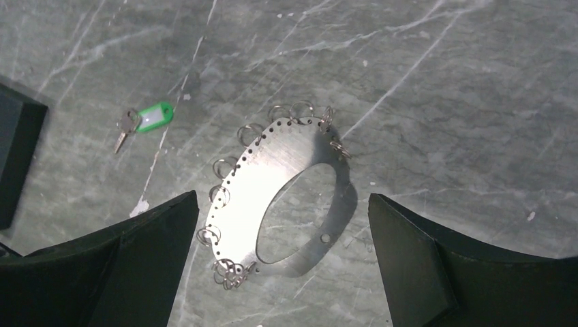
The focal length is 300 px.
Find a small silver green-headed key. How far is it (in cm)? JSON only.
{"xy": [155, 115], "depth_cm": 30.5}
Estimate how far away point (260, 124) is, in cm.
28.5
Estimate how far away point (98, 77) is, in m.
0.32
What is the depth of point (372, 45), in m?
0.26
